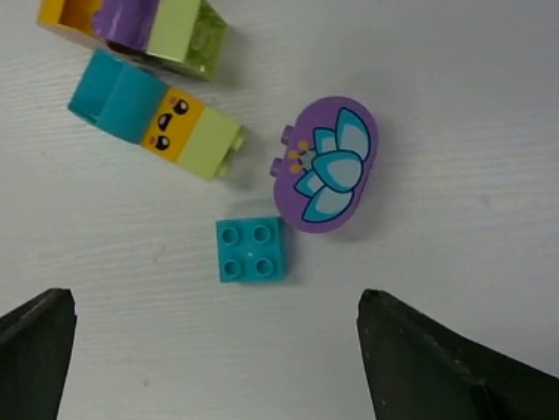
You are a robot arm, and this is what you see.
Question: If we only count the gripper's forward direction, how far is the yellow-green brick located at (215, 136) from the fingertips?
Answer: Approx. 5.0 in.

